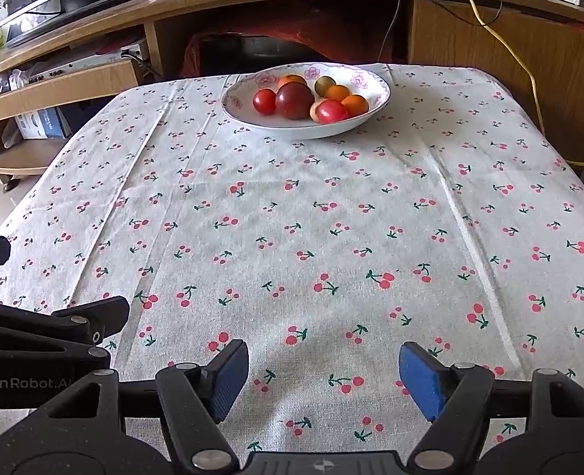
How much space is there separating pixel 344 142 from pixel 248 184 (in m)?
0.106

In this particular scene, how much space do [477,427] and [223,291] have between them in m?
0.199

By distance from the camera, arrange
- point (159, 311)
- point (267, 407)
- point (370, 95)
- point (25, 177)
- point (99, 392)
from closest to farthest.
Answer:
1. point (99, 392)
2. point (267, 407)
3. point (159, 311)
4. point (370, 95)
5. point (25, 177)

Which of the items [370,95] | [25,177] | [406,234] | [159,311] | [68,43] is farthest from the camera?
[25,177]

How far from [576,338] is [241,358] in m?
0.200

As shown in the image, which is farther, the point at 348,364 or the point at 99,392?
the point at 348,364

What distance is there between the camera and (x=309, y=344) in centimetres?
20.7

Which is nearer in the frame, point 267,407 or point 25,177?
point 267,407

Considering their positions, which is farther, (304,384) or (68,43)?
(68,43)

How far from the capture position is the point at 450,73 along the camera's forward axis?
0.452 m

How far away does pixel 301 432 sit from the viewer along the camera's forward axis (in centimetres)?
17.2

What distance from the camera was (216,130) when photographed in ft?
1.333

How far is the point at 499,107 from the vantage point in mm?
390

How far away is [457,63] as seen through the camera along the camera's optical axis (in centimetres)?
46.9

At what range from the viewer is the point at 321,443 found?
16.6 centimetres

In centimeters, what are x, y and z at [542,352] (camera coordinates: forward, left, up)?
(17.9, -14.6, -6.7)

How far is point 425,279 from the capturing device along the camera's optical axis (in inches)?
9.08

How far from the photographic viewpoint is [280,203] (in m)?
0.305

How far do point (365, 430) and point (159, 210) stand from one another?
0.239 metres

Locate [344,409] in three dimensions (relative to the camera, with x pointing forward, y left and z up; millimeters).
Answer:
(178, -26, -88)

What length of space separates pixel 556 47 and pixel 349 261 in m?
0.466

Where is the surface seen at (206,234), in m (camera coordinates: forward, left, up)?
(0.287, 0.066, 0.003)

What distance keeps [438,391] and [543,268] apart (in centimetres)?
18.8
